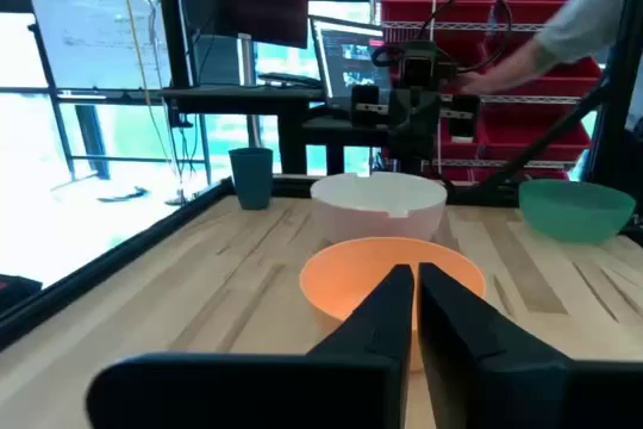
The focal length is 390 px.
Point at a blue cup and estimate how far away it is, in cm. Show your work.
Location: (250, 159)
Edge pixels: (233, 178), (272, 178)
Size in pixels = 272 - 233 = 39 px
True size ≈ 6.7 cm
Distance = focal length * true size / size in pixels = 390 * 6.7 / 39 = 67.0 cm
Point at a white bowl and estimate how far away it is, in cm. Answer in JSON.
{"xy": [407, 213], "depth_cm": 39.5}
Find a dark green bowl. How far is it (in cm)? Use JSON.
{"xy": [579, 212], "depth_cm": 57.3}
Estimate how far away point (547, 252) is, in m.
0.577
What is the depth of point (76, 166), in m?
3.594
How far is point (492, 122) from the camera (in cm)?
111.1
